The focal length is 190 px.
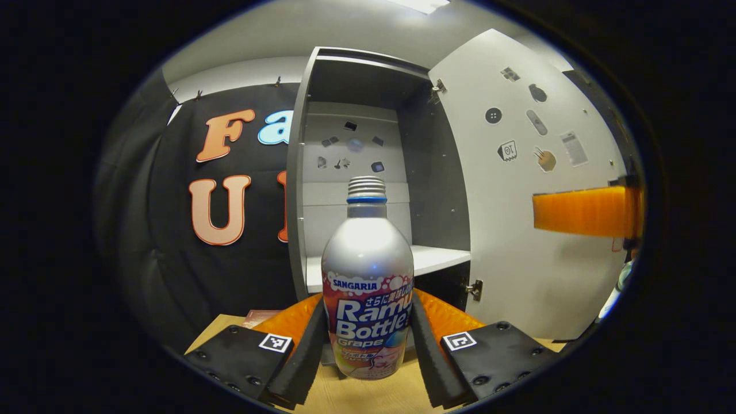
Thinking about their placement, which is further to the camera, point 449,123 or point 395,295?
point 449,123

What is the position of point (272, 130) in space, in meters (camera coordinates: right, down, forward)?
(-0.418, -0.404, 0.674)

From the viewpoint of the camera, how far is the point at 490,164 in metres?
0.293

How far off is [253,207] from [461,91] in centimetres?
79.1

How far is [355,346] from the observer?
0.309 ft

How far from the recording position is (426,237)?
53.8 centimetres

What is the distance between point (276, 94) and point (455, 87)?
861 mm

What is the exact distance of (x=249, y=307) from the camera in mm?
556

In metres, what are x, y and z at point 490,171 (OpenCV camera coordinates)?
(0.244, -0.087, 0.294)

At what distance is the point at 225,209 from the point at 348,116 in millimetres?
630

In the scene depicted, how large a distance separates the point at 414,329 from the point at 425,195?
0.482 meters

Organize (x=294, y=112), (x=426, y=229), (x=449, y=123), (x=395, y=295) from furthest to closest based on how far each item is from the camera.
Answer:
(x=426, y=229)
(x=449, y=123)
(x=294, y=112)
(x=395, y=295)

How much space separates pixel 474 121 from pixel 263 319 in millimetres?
795

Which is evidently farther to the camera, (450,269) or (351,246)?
(450,269)

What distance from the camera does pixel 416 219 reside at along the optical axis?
0.590 meters

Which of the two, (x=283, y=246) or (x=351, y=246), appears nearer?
(x=351, y=246)

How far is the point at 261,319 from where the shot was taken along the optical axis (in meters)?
0.387

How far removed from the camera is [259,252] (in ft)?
1.964

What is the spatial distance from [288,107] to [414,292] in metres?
0.964

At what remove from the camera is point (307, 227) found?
51.8cm

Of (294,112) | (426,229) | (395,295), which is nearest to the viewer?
(395,295)

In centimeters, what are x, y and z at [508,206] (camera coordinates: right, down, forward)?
(25.7, -0.9, 26.2)

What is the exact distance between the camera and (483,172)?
1.023 feet
